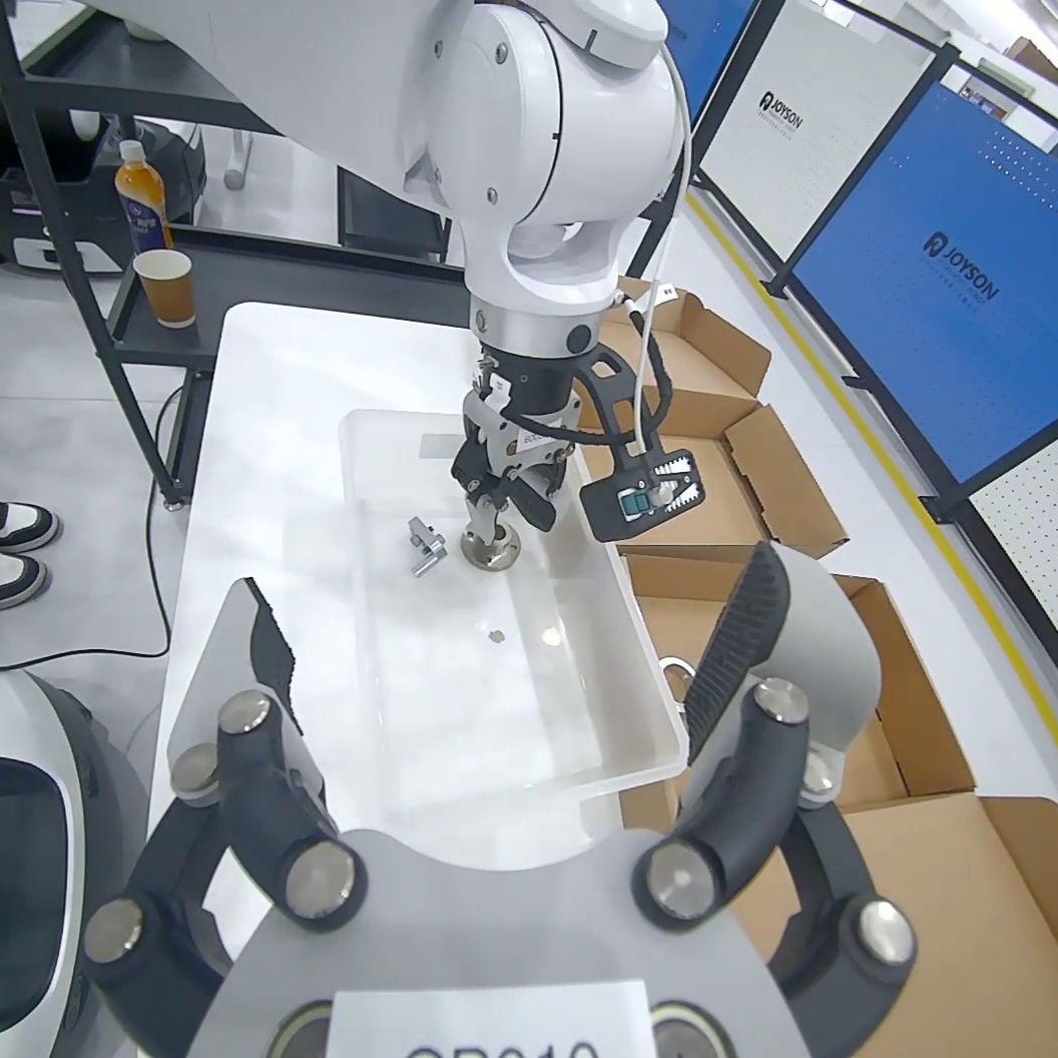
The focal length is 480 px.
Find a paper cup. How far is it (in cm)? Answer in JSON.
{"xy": [165, 270], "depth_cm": 65.5}
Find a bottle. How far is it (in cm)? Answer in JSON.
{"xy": [139, 185], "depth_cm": 64.1}
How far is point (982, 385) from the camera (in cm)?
168.8
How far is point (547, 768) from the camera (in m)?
0.35
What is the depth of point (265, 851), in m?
0.06
